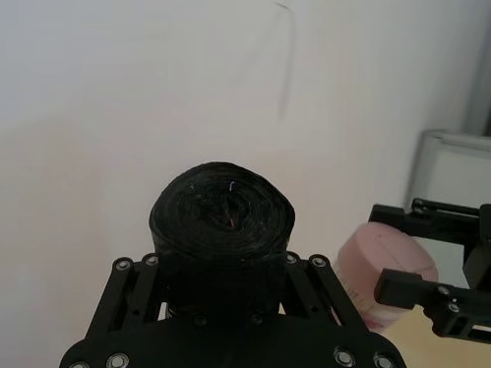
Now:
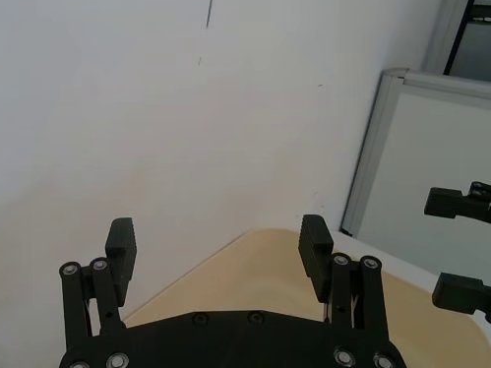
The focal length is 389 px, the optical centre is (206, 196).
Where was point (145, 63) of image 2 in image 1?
[238, 150]
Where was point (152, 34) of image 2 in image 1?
[243, 132]
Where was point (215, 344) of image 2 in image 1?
on the gripper
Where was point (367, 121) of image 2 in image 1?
[409, 177]
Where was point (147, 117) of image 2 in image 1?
hidden
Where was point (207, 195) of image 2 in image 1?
hidden
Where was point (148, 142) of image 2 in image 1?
hidden
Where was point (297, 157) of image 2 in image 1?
[345, 209]
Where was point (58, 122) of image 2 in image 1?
hidden
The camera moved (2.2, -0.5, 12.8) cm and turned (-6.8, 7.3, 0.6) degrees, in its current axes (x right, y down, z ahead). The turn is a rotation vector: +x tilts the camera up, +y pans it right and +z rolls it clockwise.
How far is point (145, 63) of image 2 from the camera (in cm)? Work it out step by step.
Same point in image 1: (238, 150)
Lens distortion: small
With the camera's turn undone = (238, 150) rotated by (6.8, -7.3, -0.6) degrees = (188, 102)
Disparity in x = 188 - 145 = 43 px
Pixels from centre = 188 - 206 = -18 px
Depth = (focal length * move right - pixels from centre * move ahead) / disparity = (389 * 2.2 - (-18) * 12.8) / 43 = (855.8 - (-230.4)) / 43 = 1086.2 / 43 = 25.3 cm
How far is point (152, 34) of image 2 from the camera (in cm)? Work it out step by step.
Same point in image 1: (243, 132)
Lens distortion: small
With the camera's turn undone = (243, 132) rotated by (6.8, -7.3, -0.6) degrees = (193, 84)
Disparity in y = 84 - 34 = 50 px
Pixels from centre = 84 - 196 = -112 px
Depth = (focal length * move down - pixels from centre * move ahead) / disparity = (389 * (-0.5) - (-112) * 12.8) / 50 = (-194.5 - (-1433.6)) / 50 = 1239.1 / 50 = 24.8 cm
